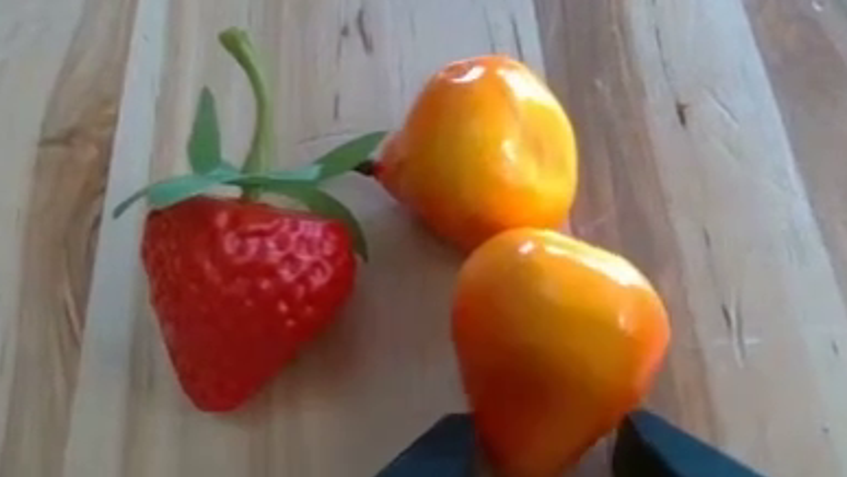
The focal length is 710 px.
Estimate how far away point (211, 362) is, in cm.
10.0
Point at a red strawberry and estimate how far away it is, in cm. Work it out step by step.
Location: (248, 261)
Edges: (158, 321), (353, 256)
Size in the image = √((353 - 158)² + (321 - 256)²) = 206 px
Actual size ≈ 2.9 cm
Depth = focal length × actual size / size in the image = 710 × 2.9 / 206 = 10.0 cm
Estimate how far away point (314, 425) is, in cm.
10.4
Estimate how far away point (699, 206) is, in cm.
12.1
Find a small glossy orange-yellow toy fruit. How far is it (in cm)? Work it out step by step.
Location: (478, 160)
Edges: (419, 95), (563, 222)
Size in the image = √((563 - 419)² + (222 - 95)²) = 192 px
Actual size ≈ 2.9 cm
Depth = focal length × actual size / size in the image = 710 × 2.9 / 192 = 10.7 cm
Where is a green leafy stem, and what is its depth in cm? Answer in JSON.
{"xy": [292, 184], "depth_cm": 10.6}
